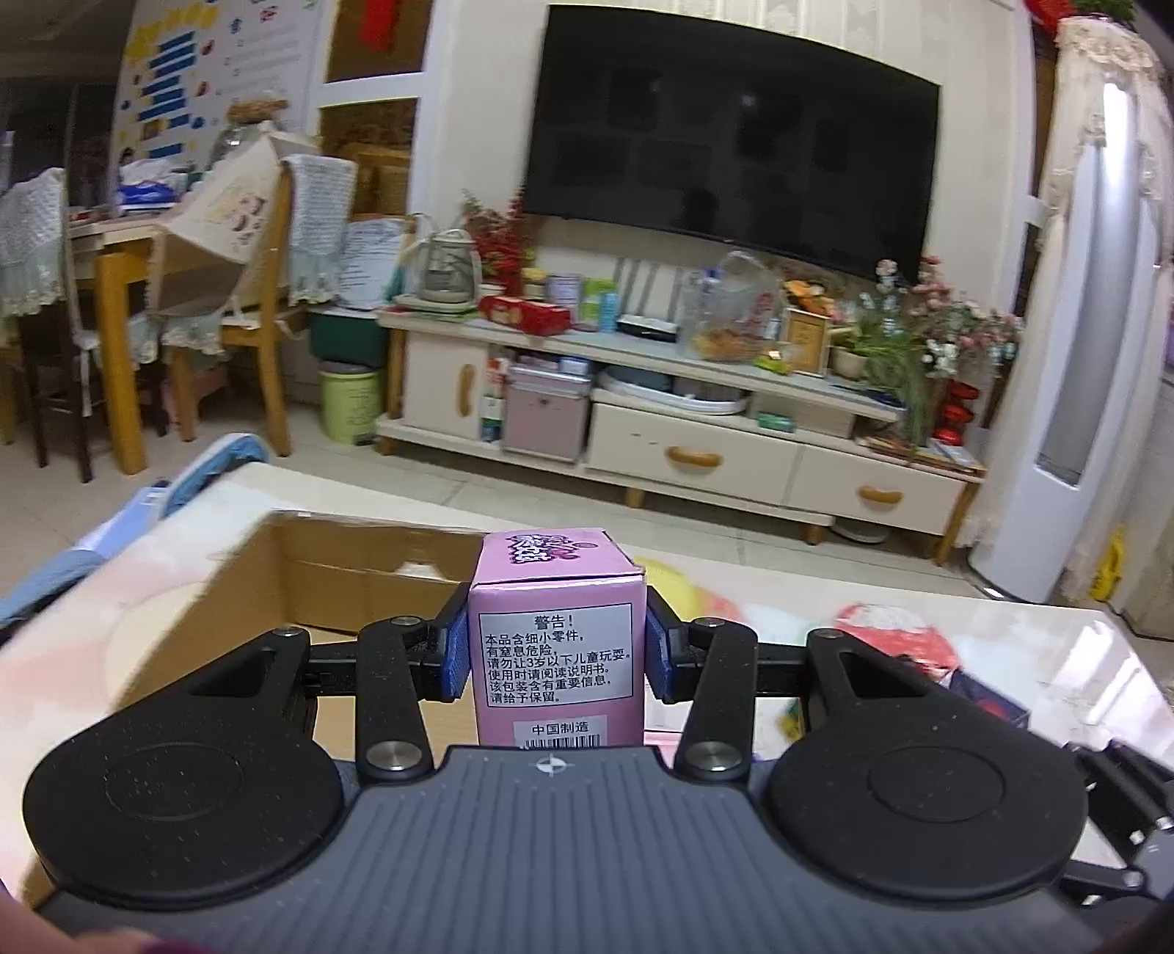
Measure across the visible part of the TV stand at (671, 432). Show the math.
True size ≈ 34.9 cm
Edge pixels: (659, 492), (688, 356)
Size in pixels = √((688 − 659)² + (492 − 356)²) = 139 px
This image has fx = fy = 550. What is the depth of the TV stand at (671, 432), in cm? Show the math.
Depth = focal length × true size / size in pixels = 550 × 34.9 / 139 = 138.1 cm
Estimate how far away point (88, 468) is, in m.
1.108
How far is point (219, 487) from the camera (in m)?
0.465
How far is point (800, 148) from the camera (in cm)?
120.1
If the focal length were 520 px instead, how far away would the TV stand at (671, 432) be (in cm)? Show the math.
Depth = focal length × true size / size in pixels = 520 × 34.9 / 139 = 130.6 cm
